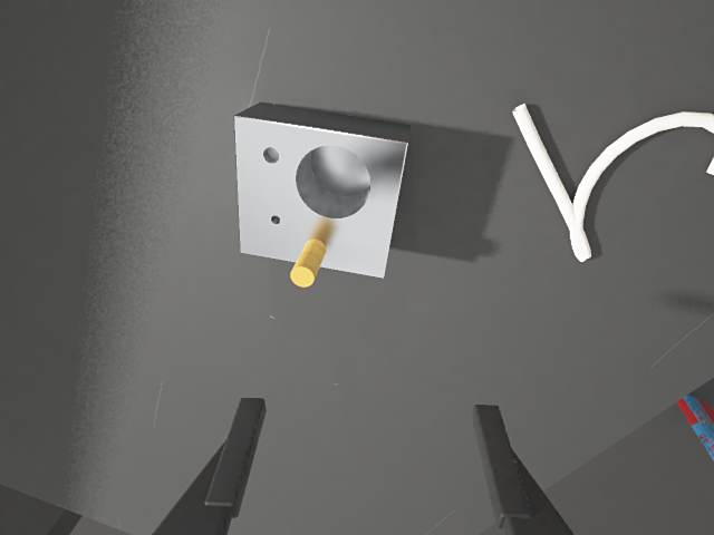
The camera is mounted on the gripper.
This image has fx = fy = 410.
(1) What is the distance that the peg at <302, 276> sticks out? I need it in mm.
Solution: 26
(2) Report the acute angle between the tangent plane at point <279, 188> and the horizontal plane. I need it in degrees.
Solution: 0
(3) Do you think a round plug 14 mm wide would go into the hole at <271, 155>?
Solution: No
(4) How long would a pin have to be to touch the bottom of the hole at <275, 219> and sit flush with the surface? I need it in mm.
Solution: 5
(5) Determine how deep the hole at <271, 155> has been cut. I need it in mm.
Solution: 6
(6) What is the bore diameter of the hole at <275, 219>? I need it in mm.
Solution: 5
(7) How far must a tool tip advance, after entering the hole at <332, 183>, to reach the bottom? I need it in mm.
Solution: 29
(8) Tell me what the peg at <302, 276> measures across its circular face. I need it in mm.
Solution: 11
